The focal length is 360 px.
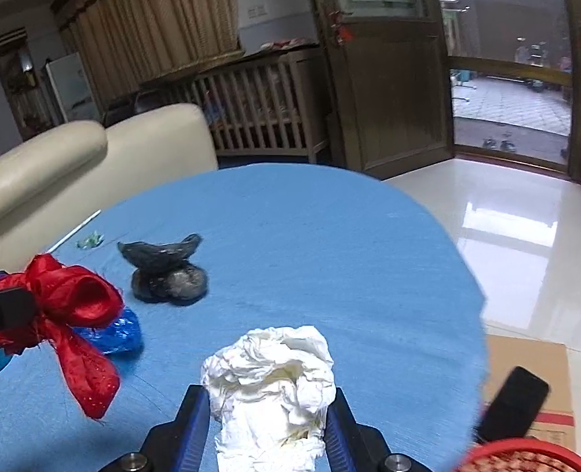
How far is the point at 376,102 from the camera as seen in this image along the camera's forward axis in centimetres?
198.1

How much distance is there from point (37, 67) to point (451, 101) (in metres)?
4.462

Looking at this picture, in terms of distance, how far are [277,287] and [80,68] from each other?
4524 millimetres

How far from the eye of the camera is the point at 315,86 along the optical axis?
2.167 metres

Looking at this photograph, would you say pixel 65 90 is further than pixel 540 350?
Yes

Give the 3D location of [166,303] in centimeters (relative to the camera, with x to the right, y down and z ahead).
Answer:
(-15.9, 8.3, 42.5)

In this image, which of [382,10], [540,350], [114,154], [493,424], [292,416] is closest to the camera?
[292,416]

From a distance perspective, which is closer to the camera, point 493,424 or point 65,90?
point 493,424

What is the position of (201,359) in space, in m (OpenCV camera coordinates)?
(-0.090, 0.124, 0.332)

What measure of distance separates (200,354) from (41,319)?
0.221 meters

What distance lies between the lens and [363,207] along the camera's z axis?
1.848 feet

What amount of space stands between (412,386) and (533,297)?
48.42 inches

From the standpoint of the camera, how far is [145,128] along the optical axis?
3.199 feet

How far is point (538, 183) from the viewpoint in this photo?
1972mm

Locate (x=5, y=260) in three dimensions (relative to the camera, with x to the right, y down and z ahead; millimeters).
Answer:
(-688, 27, 653)

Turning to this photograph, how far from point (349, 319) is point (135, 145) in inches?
33.92

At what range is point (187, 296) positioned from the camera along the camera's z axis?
0.407m

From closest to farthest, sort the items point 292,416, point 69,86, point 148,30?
point 292,416 → point 148,30 → point 69,86

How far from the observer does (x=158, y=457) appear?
65mm

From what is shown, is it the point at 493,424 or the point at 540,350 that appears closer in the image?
the point at 493,424

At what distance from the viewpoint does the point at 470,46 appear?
6.957 ft

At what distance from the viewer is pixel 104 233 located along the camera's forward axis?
692 millimetres

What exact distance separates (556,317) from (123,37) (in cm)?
429.8
